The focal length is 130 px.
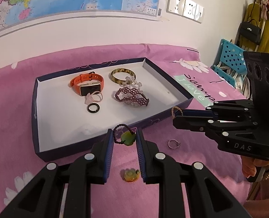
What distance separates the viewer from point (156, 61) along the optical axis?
39.9 centimetres

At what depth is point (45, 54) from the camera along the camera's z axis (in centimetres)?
26.6

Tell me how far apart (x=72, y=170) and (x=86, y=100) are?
17.7cm

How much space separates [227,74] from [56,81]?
3.190ft

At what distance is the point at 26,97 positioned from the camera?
8.14 inches

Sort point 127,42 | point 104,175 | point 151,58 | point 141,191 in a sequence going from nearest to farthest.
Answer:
point 104,175 < point 141,191 < point 127,42 < point 151,58

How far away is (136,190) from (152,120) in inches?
4.41

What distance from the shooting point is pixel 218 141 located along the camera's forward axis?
109 millimetres

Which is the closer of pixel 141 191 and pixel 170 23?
pixel 141 191

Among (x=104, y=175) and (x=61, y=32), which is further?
(x=61, y=32)

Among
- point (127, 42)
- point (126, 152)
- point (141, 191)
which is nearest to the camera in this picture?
point (141, 191)

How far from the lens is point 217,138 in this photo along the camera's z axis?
11.0 centimetres

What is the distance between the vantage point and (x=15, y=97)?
0.652 feet

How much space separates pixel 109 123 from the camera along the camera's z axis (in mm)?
208

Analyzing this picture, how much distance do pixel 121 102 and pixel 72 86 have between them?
4.54 inches

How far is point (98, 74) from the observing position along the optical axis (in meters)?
0.29

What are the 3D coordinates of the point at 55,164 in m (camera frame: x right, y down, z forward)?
(-0.051, 0.038, 0.066)

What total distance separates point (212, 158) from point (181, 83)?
0.22m

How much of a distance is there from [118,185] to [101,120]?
0.11 m

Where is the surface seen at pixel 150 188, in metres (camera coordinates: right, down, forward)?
(0.024, 0.108, 0.147)

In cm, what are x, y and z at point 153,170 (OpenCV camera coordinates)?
(1.3, 3.9, 7.4)

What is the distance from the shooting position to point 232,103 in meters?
0.15
